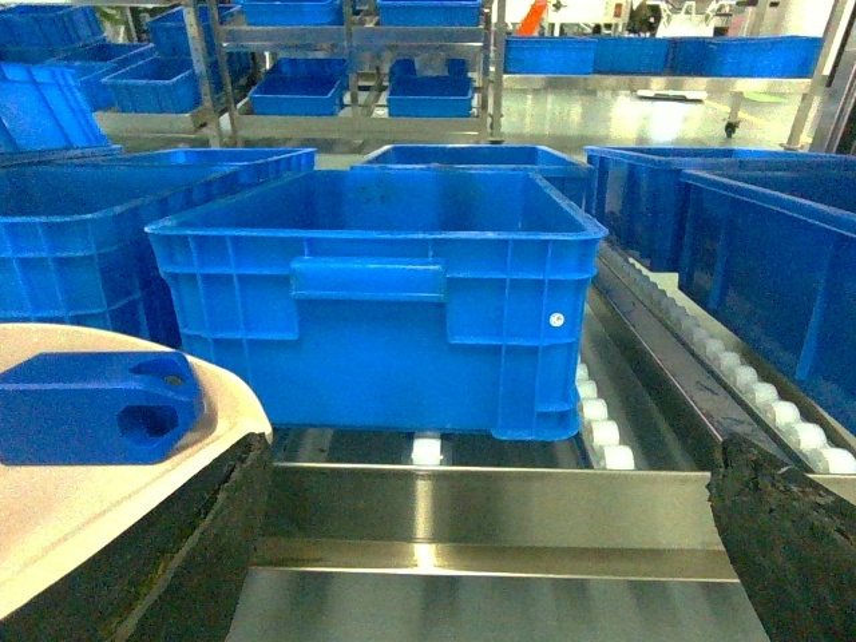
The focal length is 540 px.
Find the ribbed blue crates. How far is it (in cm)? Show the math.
Pixel: (383, 302)
Opposite edges: (167, 282), (583, 308)
Span in the image = √((583 - 167)² + (308 - 282)²) = 417 px
Physical span ≈ 29.7 cm
Depth = focal length × physical span / span in the image = 540 × 29.7 / 417 = 38.5 cm
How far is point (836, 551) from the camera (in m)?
0.07
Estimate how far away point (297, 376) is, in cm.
40.5
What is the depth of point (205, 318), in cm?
38.5
